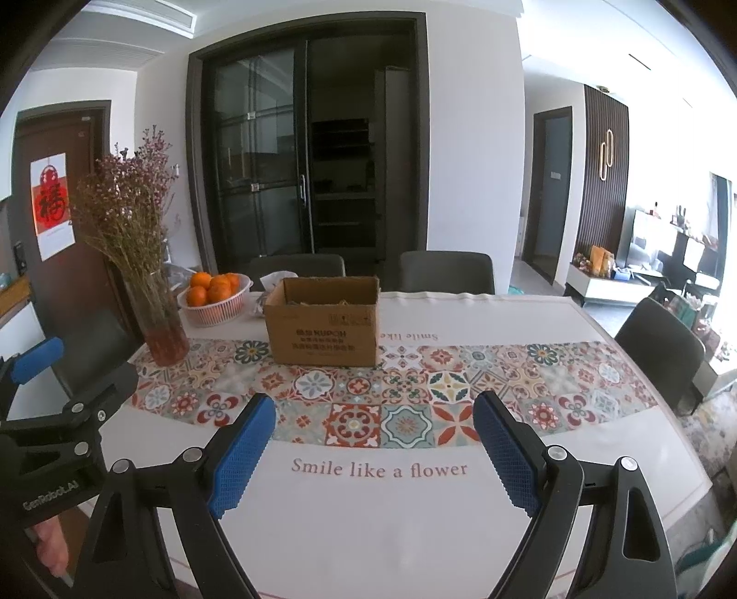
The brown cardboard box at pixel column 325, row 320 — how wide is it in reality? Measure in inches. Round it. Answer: 9 in
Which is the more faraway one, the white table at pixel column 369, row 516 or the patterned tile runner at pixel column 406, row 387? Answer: The patterned tile runner
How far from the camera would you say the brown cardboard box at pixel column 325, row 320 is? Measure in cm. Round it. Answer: 56 cm
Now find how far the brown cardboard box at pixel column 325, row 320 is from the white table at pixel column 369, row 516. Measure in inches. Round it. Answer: 15 in
